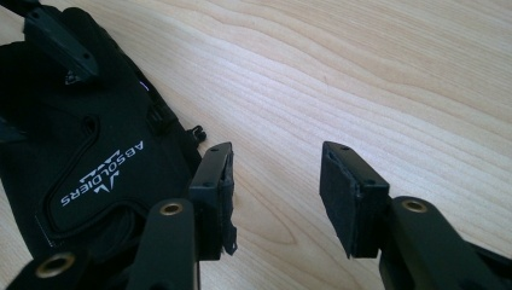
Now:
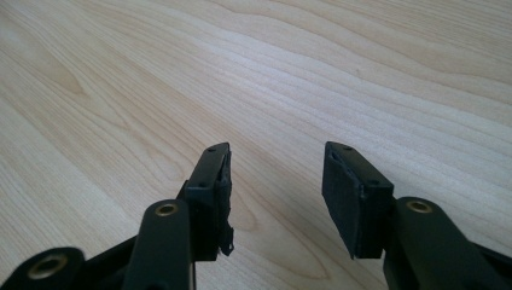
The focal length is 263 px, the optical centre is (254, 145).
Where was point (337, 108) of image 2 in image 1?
[307, 107]
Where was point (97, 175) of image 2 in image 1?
hidden
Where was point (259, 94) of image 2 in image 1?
[242, 94]
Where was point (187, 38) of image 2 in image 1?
[181, 42]
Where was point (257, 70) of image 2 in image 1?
[242, 73]
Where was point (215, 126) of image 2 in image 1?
[204, 119]
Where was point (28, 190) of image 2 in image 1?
hidden
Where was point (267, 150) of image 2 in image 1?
[248, 140]
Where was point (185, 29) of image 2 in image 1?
[178, 35]
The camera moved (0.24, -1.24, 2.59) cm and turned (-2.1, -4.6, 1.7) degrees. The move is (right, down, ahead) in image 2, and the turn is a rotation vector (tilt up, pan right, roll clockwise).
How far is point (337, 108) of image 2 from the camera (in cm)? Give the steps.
Match in image 1: (307, 107)
Lens distortion: small
With the camera's turn undone = (307, 107) rotated by (2.1, 4.6, -1.7) degrees = (328, 94)
Disparity in y = 94 - 108 = -14 px
Pixels from centre = 94 - 145 = -51 px
Depth = (focal length * move down - pixels from centre * move ahead) / disparity = (263 * (-1.24) - (-51) * 2.59) / (-14) = (-326.12 - (-132.09)) / (-14) = -194.03 / (-14) = 13.9 cm
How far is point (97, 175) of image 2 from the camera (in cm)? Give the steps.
Match in image 1: hidden, so can't triangulate
Depth by eye ≈ 15.8 cm
